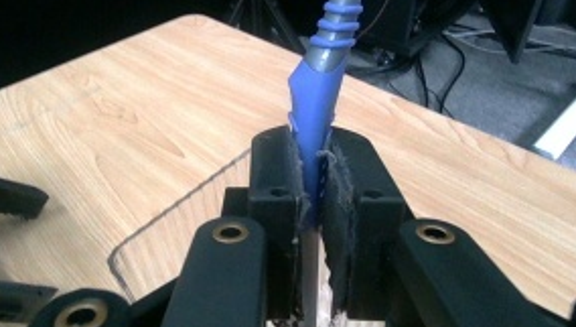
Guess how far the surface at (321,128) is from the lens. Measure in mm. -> Estimated at 97 mm.
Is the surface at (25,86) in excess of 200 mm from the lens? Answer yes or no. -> Yes
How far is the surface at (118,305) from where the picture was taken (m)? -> Roughly 0.060 m.
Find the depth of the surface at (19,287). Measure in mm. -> That's 237 mm.
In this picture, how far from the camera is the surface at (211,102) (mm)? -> I'd estimate 427 mm.
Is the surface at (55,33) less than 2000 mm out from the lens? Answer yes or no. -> Yes
